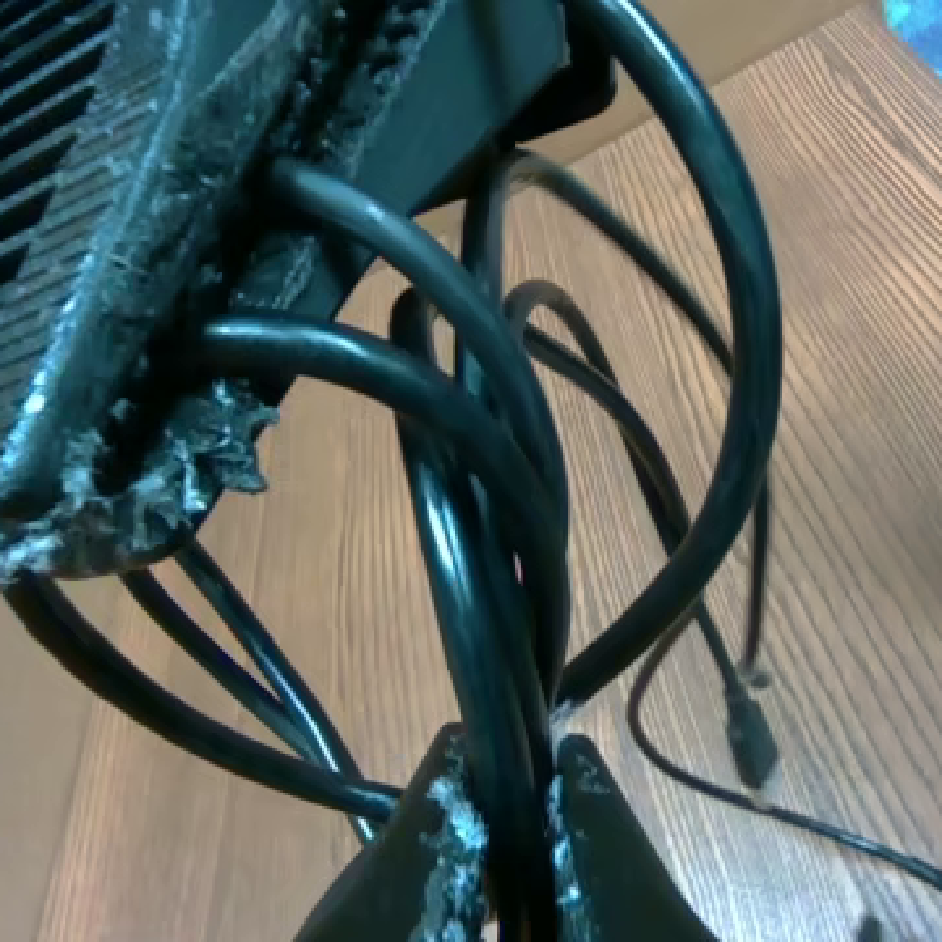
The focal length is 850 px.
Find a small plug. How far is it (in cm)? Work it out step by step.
Location: (754, 749)
Opposite edges: (738, 692), (764, 783)
Apparent size = sqrt((764 - 738)**2 + (783 - 692)**2) = 95 px
Actual size ~ 4.6 cm
Depth = focal length * actual size / apparent size = 850 * 4.6 / 95 = 41.2 cm
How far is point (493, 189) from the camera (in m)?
0.098
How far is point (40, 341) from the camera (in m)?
0.057
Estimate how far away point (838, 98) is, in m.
0.671
